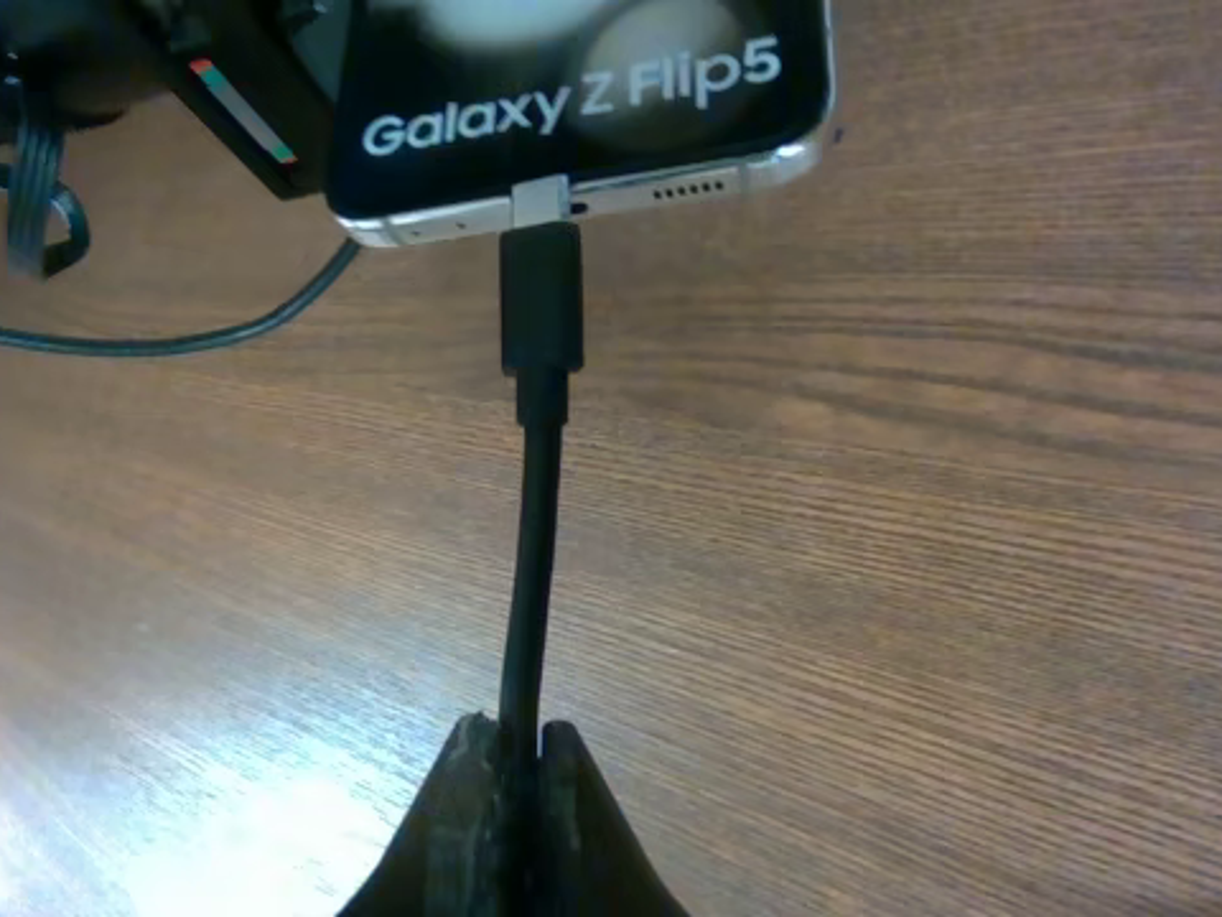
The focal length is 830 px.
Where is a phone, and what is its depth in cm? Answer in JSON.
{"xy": [642, 98], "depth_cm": 10.7}
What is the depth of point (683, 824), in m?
0.222
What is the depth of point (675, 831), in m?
0.223
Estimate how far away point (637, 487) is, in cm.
24.7
